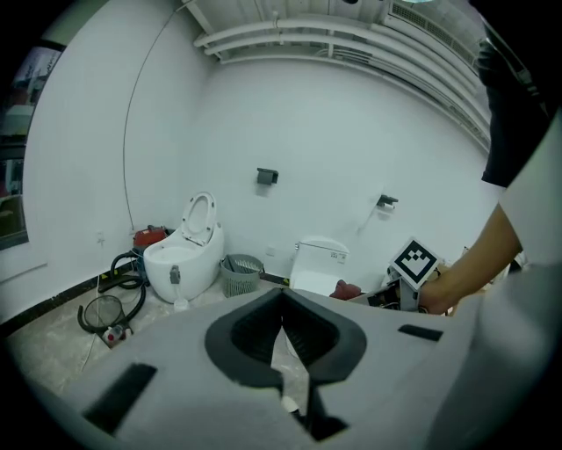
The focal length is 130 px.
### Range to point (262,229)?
130.0 centimetres

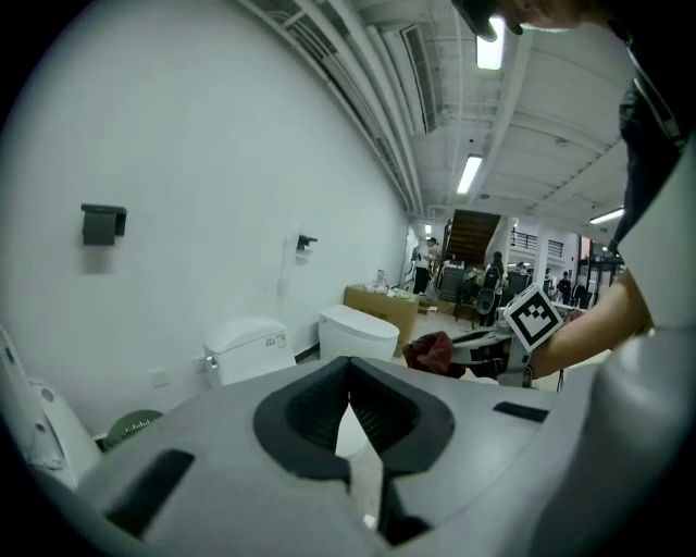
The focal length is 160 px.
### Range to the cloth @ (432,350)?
22.1 centimetres

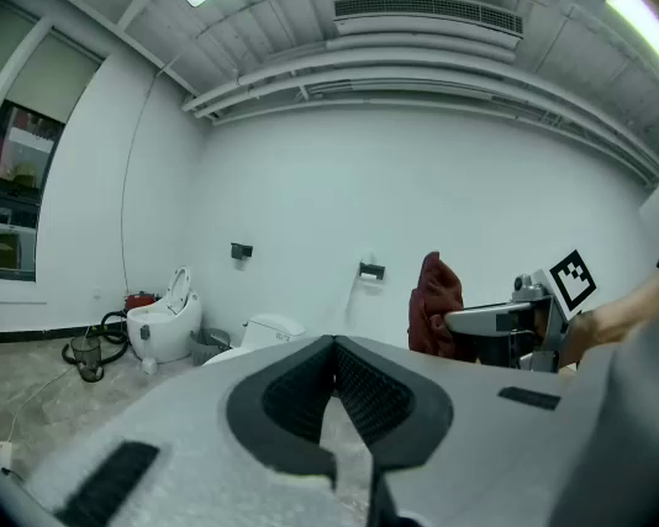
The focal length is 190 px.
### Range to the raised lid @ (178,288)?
147.0 centimetres

